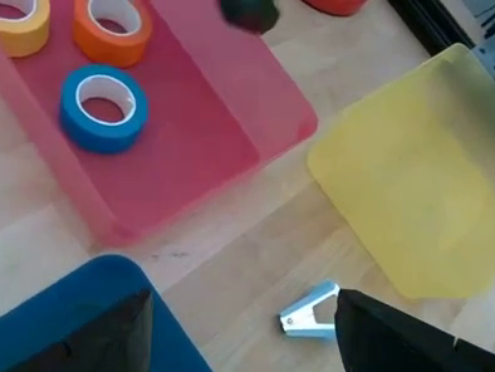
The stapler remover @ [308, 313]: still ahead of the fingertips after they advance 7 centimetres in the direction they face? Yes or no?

yes

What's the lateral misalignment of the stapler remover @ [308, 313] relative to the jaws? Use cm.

right 6.8

